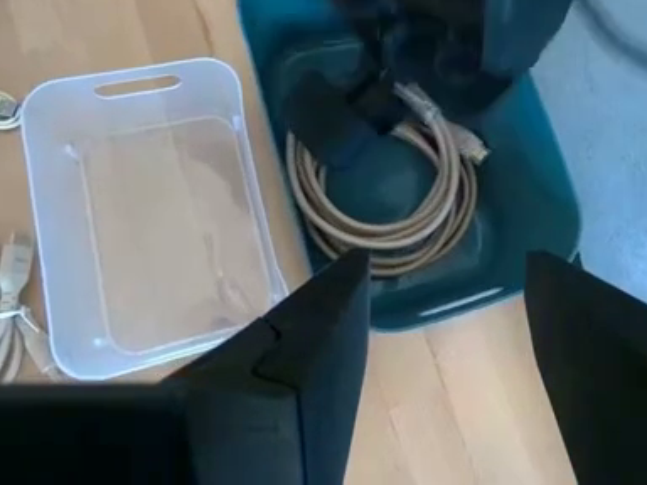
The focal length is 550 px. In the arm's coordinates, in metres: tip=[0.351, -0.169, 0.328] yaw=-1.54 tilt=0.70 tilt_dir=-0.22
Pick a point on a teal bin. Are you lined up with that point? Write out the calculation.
Teal bin: at (540, 216)
Where the gripper would land if lowered straight down: (325, 336)
Gap right in the image: about 0.146 m
Gap up in the image: about 0.084 m
Image right, in the arm's axes = (cos(yaw), sin(yaw)) = (cos(-1.54), sin(-1.54)) = (0.031, -1.000)
Image up, in the arm's axes = (-sin(yaw), cos(yaw)) = (1.000, 0.031)
Move = gap right * image right + gap up * image up = 0.146 * (0.031, -1.000) + 0.084 * (1.000, 0.031) = (0.089, -0.143) m
New position = tip + move = (0.351, -0.169) + (0.089, -0.143) = (0.440, -0.312) m
Length of the move = sqrt(0.089^2 + (-0.143)^2) = 0.168 m
Lined up (within 0.02 m)? 0.168 >= 0.02, so no
